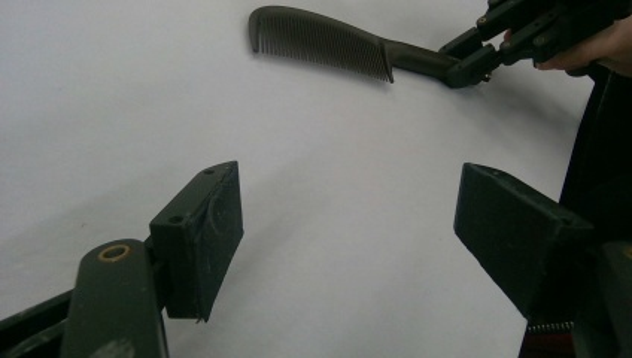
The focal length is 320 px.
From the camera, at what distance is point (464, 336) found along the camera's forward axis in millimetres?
167

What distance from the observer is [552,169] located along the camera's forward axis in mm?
287

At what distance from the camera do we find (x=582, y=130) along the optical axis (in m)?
0.352

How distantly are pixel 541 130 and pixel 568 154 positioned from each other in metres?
0.035

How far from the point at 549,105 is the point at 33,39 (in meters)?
0.436

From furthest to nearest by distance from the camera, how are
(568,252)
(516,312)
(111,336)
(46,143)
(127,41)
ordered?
(516,312) > (127,41) > (46,143) > (568,252) > (111,336)

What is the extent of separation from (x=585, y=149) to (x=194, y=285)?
0.406 meters

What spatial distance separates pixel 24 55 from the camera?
0.469ft

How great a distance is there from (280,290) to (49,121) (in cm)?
12.0

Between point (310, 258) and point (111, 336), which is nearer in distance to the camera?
point (111, 336)

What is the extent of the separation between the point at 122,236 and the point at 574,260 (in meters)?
0.141

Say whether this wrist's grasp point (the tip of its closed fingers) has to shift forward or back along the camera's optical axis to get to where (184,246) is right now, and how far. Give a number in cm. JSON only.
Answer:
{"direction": "back", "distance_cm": 4.7}

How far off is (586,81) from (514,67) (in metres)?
0.162

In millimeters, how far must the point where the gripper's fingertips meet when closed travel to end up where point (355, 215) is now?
67

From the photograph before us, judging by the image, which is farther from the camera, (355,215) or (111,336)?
(355,215)

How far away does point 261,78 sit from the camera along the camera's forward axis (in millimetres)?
197

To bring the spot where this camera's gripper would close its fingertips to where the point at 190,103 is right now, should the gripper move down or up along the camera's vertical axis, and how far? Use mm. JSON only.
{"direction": "up", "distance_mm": 41}

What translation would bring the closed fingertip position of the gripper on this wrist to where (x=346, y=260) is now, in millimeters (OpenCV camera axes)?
(5, 38, 48)

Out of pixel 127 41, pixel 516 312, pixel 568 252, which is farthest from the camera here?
pixel 516 312

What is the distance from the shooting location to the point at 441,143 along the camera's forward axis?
0.240 meters

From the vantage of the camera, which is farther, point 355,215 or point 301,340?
point 355,215

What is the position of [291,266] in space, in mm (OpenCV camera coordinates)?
(-11, 39, 147)

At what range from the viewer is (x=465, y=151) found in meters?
0.247

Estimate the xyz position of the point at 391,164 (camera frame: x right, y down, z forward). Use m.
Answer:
(0.048, -0.009, 0.206)

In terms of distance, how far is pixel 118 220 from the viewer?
12.6cm

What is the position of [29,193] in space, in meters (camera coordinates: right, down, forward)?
(-0.106, 0.005, 0.118)

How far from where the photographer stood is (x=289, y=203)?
16.2 cm
